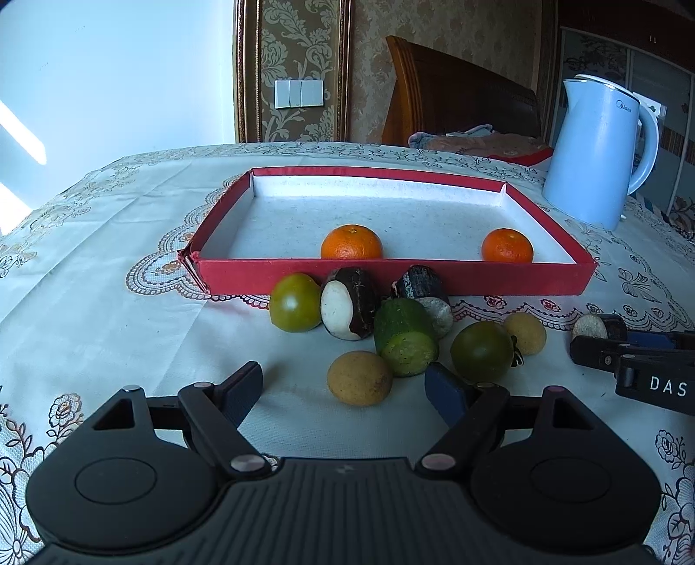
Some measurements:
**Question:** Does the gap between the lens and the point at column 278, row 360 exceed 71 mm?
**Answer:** Yep

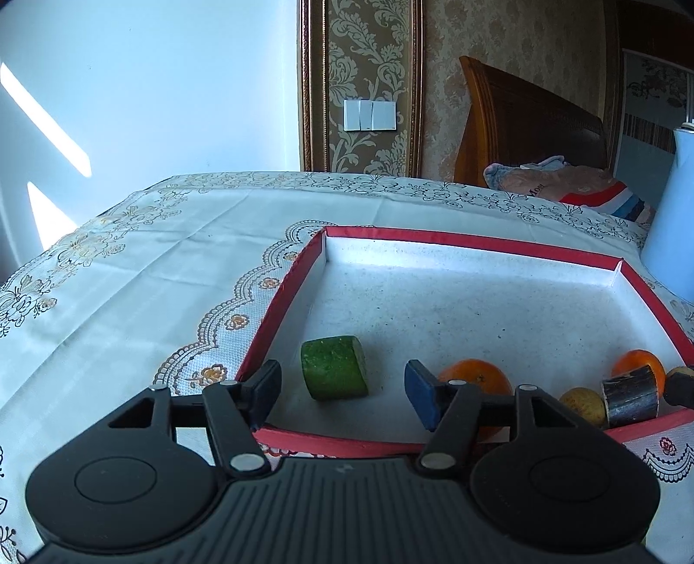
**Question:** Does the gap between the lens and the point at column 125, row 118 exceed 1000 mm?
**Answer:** Nope

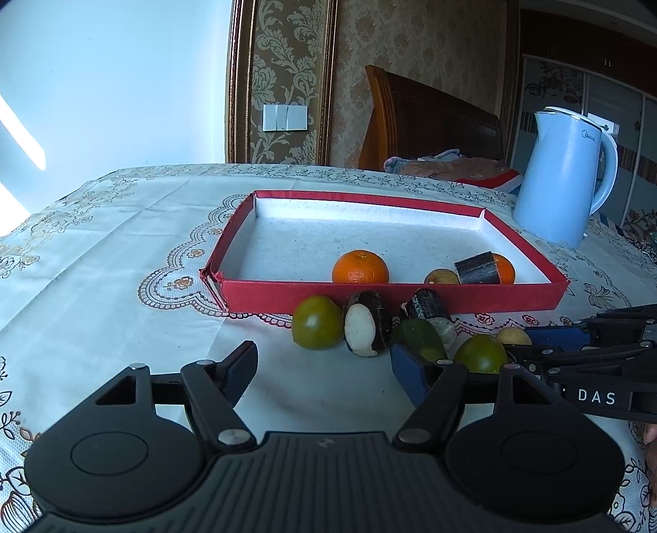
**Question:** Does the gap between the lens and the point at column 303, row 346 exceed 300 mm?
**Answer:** Nope

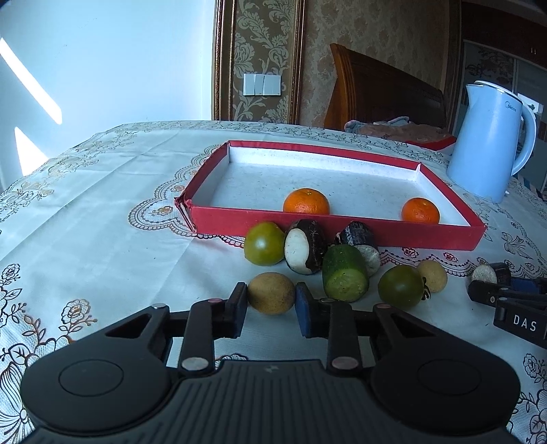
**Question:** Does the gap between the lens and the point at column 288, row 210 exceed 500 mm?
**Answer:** Nope

